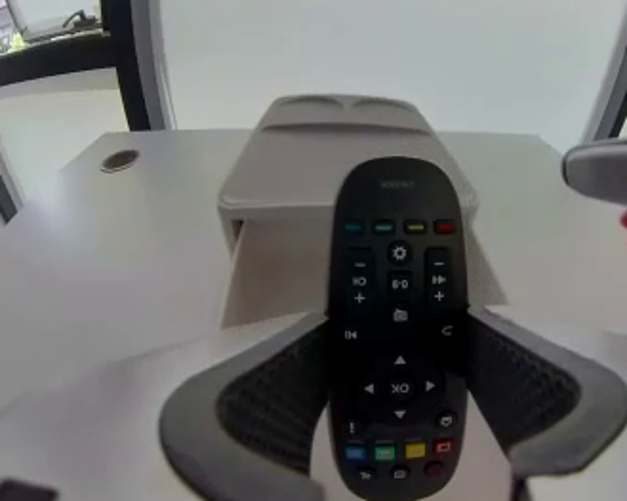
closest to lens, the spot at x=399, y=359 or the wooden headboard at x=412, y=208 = not visible
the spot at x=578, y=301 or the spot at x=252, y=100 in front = the spot at x=578, y=301
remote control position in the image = x=395, y=260
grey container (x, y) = x=332, y=155
